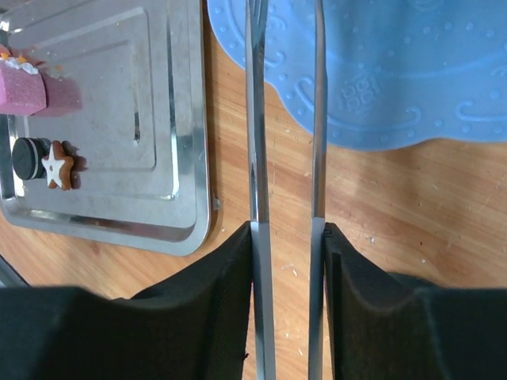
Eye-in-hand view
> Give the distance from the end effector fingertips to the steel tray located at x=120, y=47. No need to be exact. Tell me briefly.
The gap between the jaw tips and the steel tray located at x=120, y=47 is about 25cm.
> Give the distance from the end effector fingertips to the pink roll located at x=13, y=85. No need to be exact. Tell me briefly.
The gap between the jaw tips and the pink roll located at x=13, y=85 is about 34cm.
